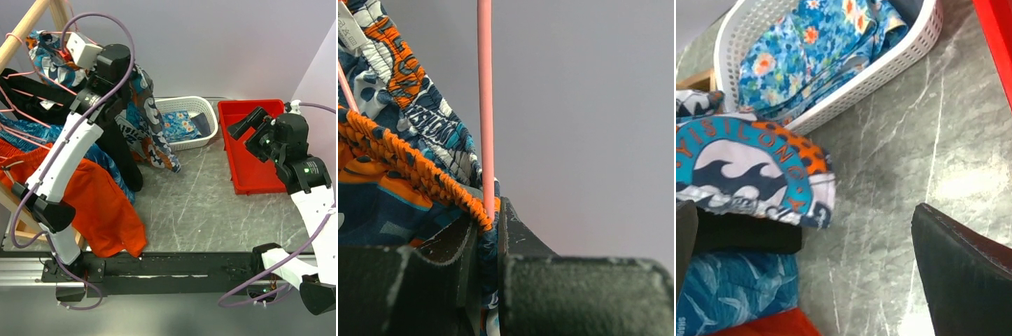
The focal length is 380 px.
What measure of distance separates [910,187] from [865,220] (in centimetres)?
7.9

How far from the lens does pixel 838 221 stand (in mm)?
538

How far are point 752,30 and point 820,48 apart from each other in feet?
0.505

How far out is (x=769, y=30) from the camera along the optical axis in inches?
22.53

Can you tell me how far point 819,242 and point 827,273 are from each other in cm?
4.5

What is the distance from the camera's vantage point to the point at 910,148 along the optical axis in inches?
18.82

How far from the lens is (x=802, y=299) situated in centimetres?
57.0

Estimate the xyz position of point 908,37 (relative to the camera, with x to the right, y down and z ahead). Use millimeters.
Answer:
(66, -133, 390)

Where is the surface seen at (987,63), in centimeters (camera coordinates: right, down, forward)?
(15.9, -11.6, 42.9)

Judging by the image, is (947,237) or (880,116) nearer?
(947,237)

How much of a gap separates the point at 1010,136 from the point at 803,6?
340 millimetres

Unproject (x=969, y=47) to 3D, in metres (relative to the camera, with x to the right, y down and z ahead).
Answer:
(0.143, -0.139, 0.442)

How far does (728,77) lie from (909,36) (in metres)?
0.323

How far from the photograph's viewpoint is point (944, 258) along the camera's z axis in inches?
4.45

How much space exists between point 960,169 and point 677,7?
0.619m

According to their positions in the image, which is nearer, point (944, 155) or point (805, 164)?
point (805, 164)

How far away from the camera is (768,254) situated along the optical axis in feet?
1.866

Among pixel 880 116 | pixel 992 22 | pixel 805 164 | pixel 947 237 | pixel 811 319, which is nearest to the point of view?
pixel 947 237

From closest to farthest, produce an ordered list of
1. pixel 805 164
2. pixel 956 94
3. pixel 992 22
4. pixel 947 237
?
pixel 947 237 < pixel 992 22 < pixel 805 164 < pixel 956 94

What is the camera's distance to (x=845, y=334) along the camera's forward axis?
1.708 ft

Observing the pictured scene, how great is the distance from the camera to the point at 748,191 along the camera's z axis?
14.57 inches

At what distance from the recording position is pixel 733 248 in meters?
0.519

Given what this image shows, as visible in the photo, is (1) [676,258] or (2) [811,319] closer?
(1) [676,258]
